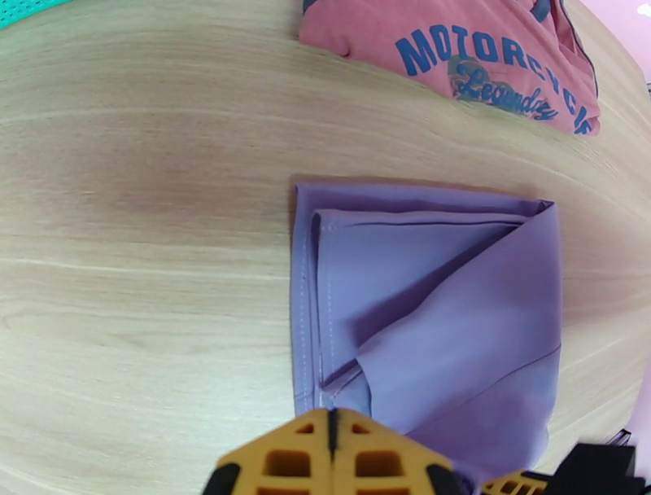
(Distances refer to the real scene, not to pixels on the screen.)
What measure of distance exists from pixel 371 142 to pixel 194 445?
0.216 metres

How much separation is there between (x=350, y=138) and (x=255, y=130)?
55mm

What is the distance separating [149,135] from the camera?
160mm

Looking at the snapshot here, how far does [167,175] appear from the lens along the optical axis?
0.165 meters

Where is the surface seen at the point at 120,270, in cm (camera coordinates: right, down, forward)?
(-11.4, 0.8, 16.0)

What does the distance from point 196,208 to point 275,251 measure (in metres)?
0.049

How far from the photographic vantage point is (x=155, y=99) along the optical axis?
159mm

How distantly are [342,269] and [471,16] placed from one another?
0.691 ft

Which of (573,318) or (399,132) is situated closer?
(399,132)

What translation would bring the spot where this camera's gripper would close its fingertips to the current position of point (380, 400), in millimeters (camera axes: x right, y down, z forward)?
(29, 40, 105)

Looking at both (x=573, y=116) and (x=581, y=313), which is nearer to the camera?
(x=573, y=116)

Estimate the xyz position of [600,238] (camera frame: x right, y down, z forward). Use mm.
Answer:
(292, -17, 274)

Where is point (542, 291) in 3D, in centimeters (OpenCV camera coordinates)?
(16.4, 2.7, 22.3)

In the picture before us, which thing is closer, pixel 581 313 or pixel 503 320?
pixel 503 320

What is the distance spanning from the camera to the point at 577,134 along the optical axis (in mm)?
255

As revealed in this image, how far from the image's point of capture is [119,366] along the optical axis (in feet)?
0.530

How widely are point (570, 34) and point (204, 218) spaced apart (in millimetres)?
376

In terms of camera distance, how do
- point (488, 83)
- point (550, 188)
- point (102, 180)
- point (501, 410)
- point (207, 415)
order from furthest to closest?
point (550, 188) > point (501, 410) > point (488, 83) > point (207, 415) > point (102, 180)

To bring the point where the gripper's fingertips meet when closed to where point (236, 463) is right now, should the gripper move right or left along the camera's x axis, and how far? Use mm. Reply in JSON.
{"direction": "left", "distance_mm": 22}

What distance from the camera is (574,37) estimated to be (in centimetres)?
21.4

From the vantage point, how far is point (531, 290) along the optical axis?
0.221 meters

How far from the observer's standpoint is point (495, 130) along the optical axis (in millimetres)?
222

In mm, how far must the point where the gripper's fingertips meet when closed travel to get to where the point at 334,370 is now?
105

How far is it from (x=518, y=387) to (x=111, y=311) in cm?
29.1

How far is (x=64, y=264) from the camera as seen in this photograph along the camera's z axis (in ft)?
0.491

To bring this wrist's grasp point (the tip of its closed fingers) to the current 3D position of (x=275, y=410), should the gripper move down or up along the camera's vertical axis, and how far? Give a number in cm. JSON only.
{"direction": "down", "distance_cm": 4.5}

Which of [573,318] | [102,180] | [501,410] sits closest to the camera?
[102,180]
